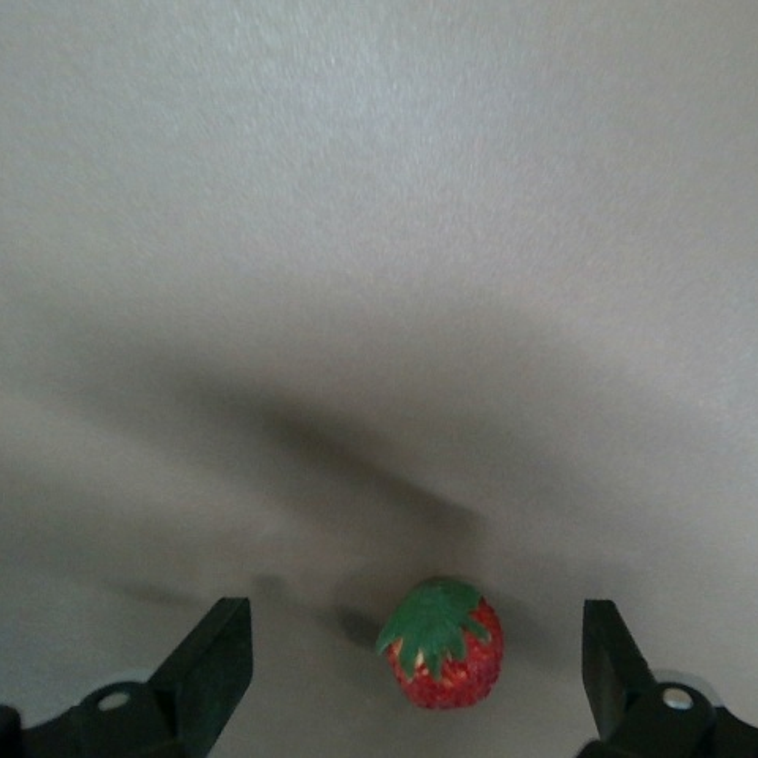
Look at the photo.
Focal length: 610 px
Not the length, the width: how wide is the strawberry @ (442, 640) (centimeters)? 2.9
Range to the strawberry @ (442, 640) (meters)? 0.152
